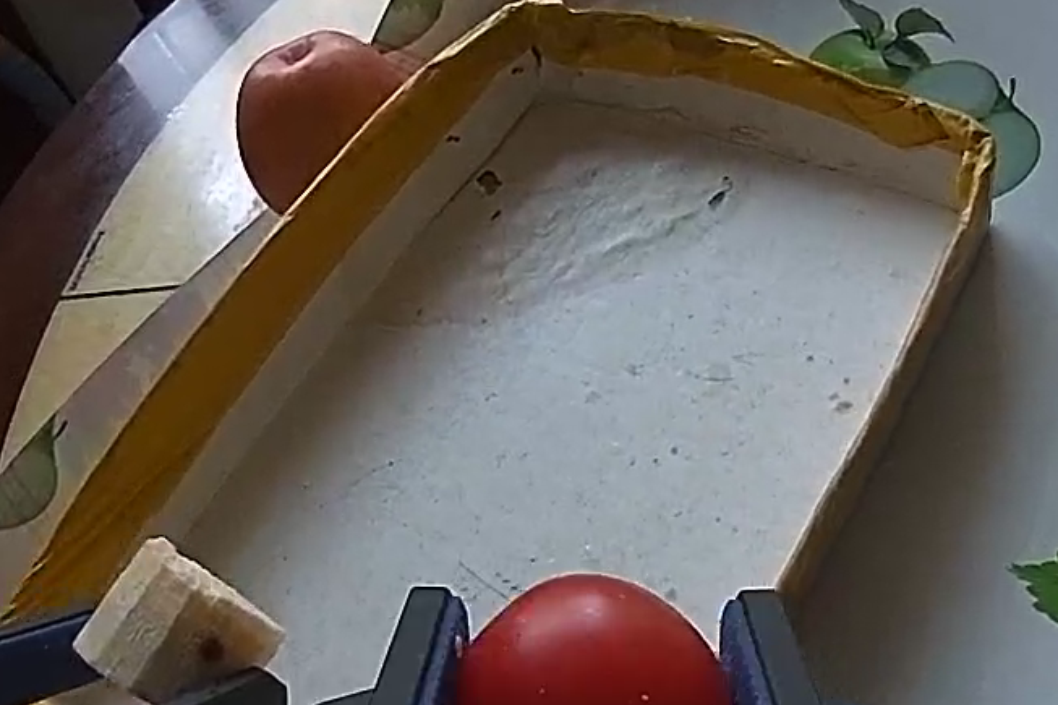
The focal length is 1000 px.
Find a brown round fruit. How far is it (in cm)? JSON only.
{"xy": [303, 96], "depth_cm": 34.5}
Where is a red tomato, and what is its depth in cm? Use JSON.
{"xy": [592, 704], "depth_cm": 10.5}
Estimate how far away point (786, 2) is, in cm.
36.6
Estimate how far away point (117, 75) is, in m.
0.586
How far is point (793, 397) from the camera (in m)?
0.287
